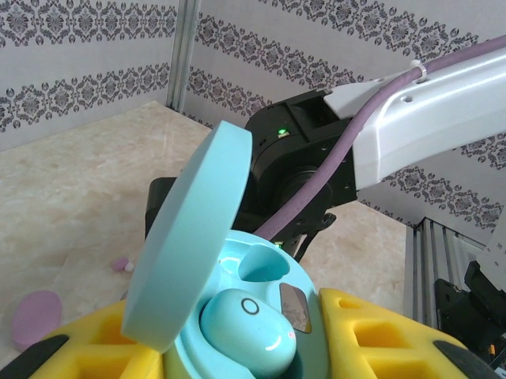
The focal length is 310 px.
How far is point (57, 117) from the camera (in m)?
0.593
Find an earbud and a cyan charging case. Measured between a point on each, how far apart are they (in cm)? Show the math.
Earbud: pixel (248, 331), depth ≈ 6.7 cm
Cyan charging case: pixel (194, 258), depth ≈ 5.6 cm
Gap in the image plane ≈ 2.1 cm
Depth gap = 6.7 - 5.6 = 1.1 cm
Distance = √(gap in the image plane² + depth gap²) = √(2.1² + 1.1²) = 2.4 cm
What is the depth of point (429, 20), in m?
0.578
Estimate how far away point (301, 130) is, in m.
0.196
